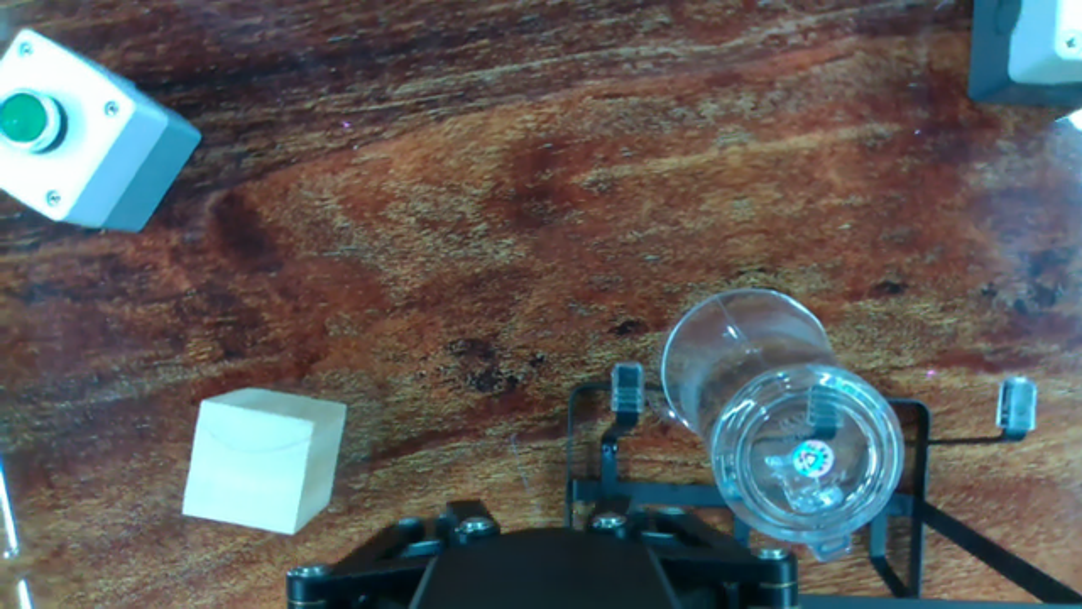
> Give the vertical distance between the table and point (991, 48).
Its height is 24 mm.
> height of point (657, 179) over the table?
It's 0 mm up.
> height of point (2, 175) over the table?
It's 77 mm up.
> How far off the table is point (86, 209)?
Its height is 62 mm.
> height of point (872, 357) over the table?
It's 0 mm up.
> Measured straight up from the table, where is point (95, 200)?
Its height is 59 mm.
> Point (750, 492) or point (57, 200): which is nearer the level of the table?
It's point (57, 200).
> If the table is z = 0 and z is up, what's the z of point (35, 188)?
Its height is 75 mm.
